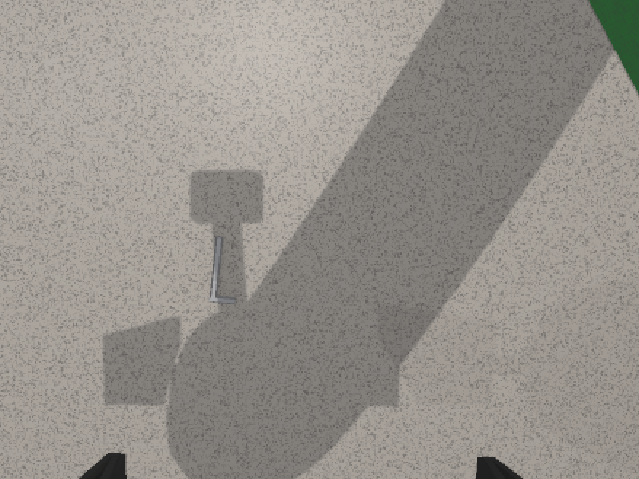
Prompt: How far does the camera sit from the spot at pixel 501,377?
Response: 44.4 centimeters

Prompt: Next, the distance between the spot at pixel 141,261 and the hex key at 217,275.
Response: 4.7 centimeters

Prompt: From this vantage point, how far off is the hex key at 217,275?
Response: 40.9 centimeters

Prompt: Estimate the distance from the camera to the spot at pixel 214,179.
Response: 40.1 centimeters

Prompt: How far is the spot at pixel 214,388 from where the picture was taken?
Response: 42.7 centimeters

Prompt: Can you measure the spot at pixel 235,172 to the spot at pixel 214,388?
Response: 13.8 centimeters

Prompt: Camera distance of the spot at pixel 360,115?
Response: 40.2 centimeters

